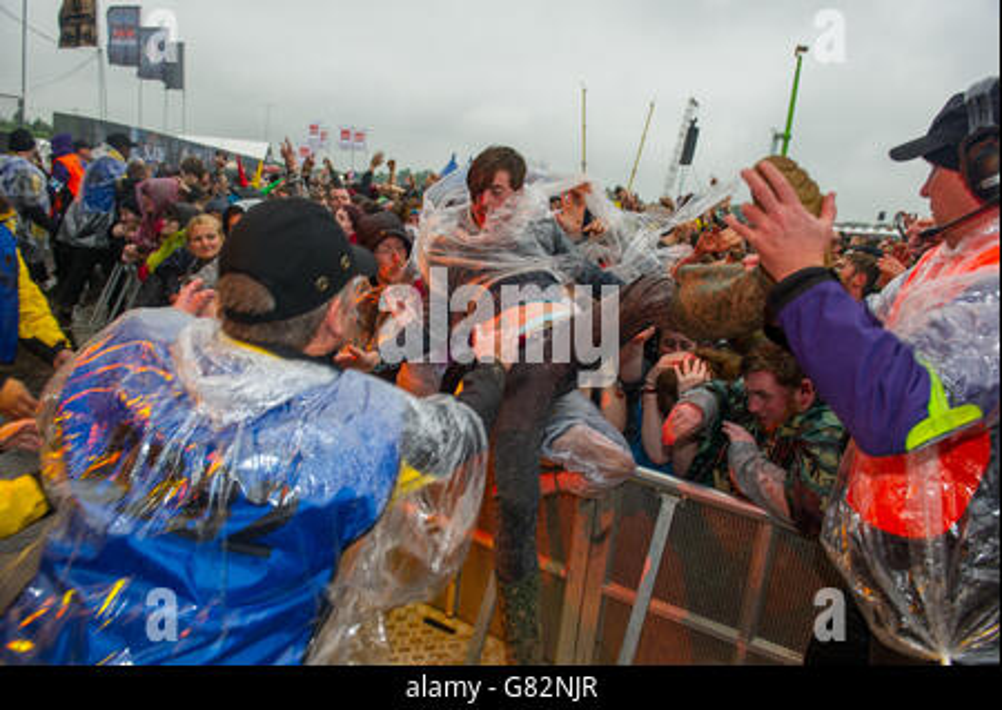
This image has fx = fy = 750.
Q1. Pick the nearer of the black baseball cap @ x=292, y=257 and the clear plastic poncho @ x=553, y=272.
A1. black baseball cap

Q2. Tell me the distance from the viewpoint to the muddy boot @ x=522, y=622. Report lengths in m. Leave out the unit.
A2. 1.86

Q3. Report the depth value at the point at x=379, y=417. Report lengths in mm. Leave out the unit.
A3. 1310

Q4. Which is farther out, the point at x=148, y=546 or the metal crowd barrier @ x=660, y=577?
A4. metal crowd barrier @ x=660, y=577

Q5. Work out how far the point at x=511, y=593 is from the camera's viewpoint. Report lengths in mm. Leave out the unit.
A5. 1868

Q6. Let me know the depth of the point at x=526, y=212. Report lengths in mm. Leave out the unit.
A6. 2081

